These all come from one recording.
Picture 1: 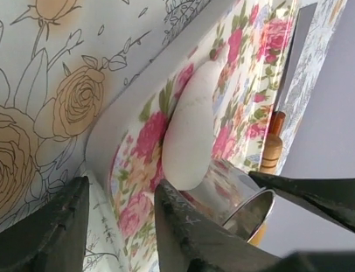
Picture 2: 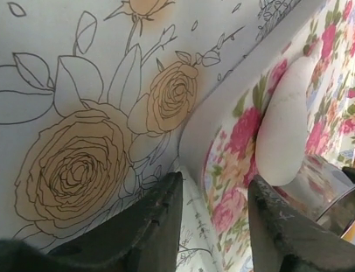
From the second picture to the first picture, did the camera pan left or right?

right

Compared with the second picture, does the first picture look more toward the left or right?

right

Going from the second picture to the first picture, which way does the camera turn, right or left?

right

